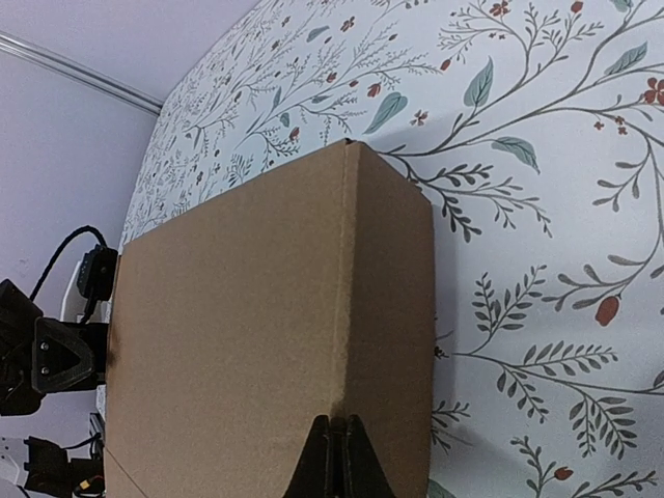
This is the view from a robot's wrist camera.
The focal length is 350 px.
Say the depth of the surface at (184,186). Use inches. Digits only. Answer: 16.5
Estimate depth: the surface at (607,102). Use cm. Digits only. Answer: 10.9
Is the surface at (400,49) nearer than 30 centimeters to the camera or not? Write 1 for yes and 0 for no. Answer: 1
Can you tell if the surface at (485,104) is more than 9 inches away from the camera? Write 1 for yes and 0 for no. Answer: 0
